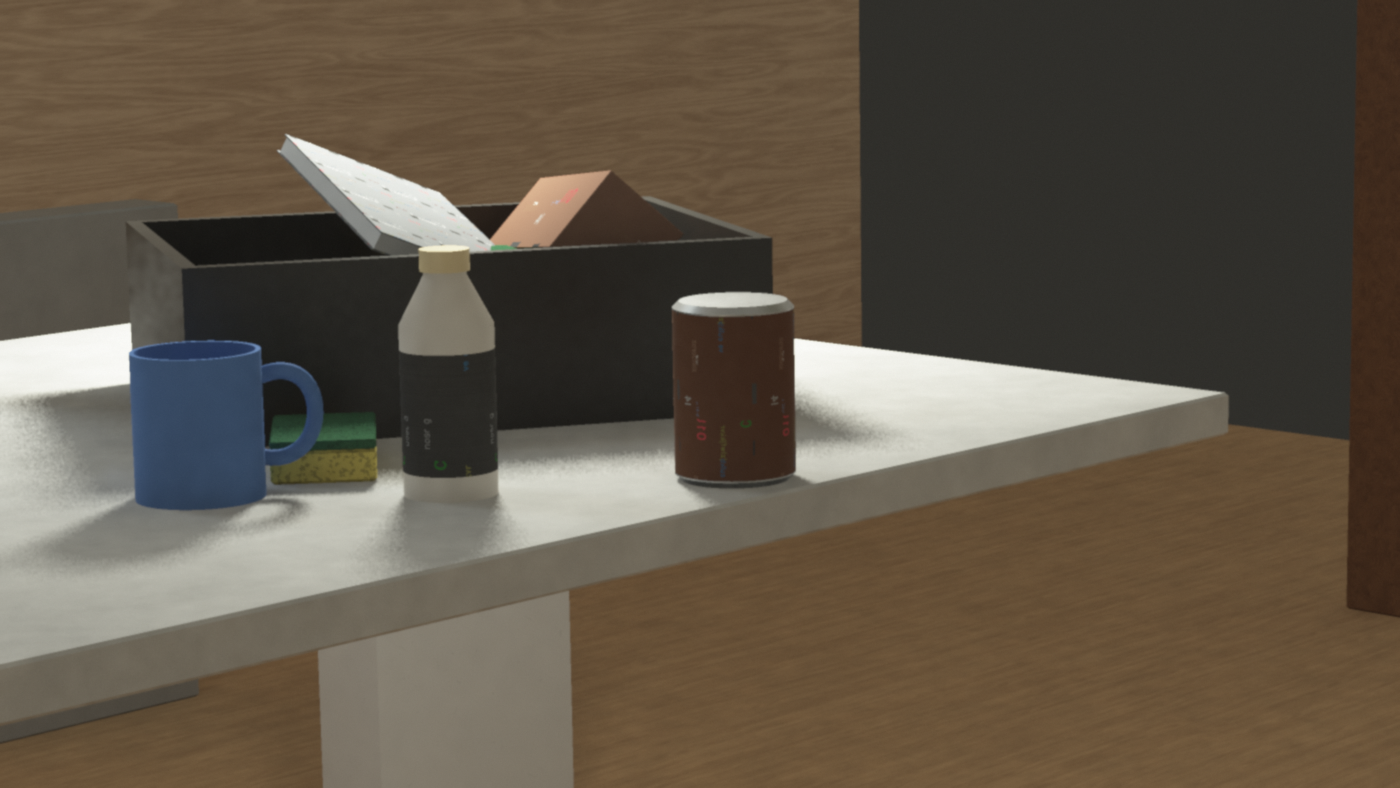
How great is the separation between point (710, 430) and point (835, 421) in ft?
0.80

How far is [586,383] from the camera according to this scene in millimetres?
2105

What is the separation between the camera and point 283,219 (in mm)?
2320

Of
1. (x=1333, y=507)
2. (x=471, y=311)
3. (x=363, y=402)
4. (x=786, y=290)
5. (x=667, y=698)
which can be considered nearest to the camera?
(x=471, y=311)

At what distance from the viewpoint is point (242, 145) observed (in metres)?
5.85

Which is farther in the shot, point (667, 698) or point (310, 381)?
point (667, 698)

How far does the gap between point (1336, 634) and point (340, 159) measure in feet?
10.73

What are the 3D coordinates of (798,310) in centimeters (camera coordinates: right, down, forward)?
(22.8, -19.4, 726.1)

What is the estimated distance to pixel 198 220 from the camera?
230.1cm

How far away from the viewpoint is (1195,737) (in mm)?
4594

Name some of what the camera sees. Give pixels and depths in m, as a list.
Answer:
- can [734, 390]: 1.869 m
- sponge [330, 451]: 1.917 m

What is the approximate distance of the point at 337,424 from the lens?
1.97m

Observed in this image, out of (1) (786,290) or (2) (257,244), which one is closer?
(2) (257,244)

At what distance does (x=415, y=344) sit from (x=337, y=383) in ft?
0.73

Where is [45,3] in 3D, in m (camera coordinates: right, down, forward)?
(-1.141, -0.681, 5.461)

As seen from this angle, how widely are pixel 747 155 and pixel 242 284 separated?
506.9 cm

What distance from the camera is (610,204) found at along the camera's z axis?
7.019 ft

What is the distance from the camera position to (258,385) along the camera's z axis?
6.120ft
